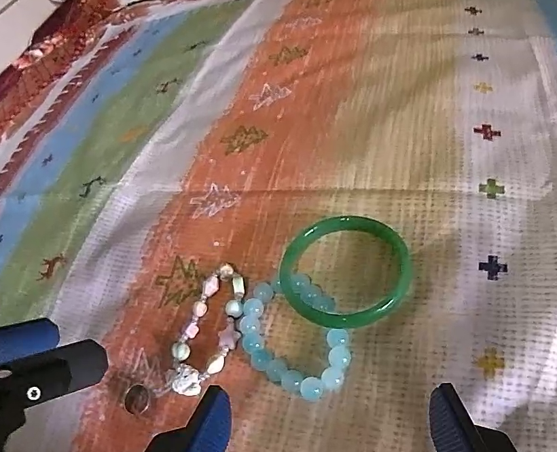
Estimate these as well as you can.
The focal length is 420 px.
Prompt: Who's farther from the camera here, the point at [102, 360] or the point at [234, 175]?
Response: point at [234, 175]

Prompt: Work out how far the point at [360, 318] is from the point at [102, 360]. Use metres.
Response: 0.126

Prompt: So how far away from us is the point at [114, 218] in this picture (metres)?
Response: 0.332

